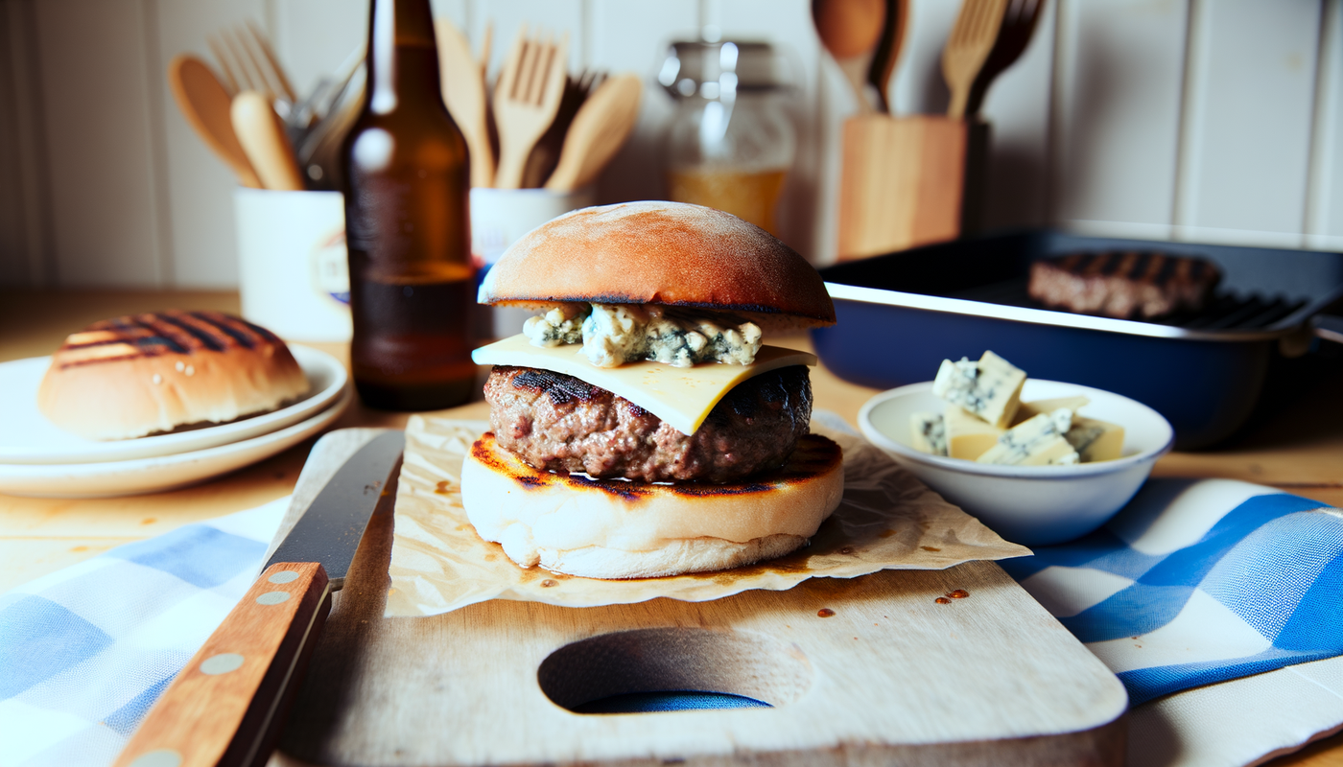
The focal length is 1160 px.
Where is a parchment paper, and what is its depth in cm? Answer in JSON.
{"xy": [836, 549], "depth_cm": 35.8}
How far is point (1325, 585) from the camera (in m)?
0.34
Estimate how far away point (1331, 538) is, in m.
0.35
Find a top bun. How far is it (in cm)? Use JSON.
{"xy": [662, 264], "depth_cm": 33.9}
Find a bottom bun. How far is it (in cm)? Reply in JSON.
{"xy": [647, 515], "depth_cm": 33.3}
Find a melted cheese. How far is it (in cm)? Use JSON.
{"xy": [647, 378], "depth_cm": 34.7}
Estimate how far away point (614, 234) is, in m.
0.35
